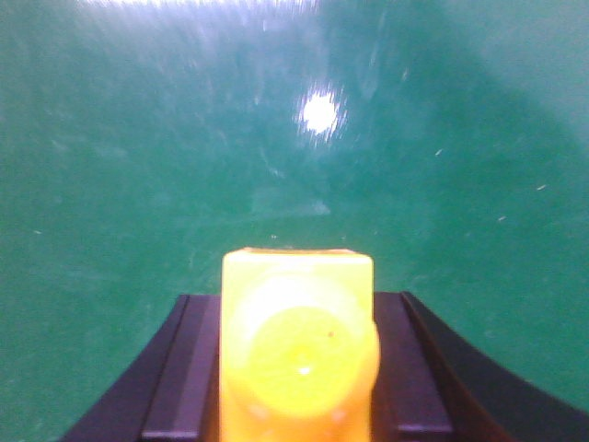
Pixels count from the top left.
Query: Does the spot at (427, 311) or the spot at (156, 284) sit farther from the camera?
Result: The spot at (156, 284) is more distant.
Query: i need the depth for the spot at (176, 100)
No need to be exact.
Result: About 20 centimetres from the camera.
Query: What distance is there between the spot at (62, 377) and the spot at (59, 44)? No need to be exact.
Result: About 14 centimetres.
